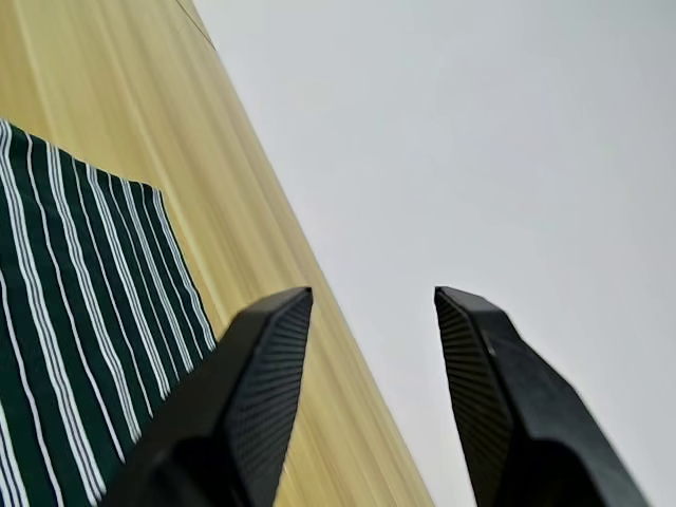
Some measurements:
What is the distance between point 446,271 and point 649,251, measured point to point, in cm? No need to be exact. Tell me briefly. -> 35 cm or so.
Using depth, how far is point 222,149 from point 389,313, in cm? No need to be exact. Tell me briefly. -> Roughly 43 cm.
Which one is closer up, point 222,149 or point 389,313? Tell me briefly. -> The nearer one is point 222,149.
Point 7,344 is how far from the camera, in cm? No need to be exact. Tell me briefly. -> I'd estimate 17 cm.
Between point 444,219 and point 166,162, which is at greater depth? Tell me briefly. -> Probably point 444,219.
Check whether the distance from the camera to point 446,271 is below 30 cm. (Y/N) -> N.
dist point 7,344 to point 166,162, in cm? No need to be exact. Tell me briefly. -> It's about 28 cm.
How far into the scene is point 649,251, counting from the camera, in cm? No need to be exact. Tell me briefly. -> Point 649,251 sits about 57 cm away.
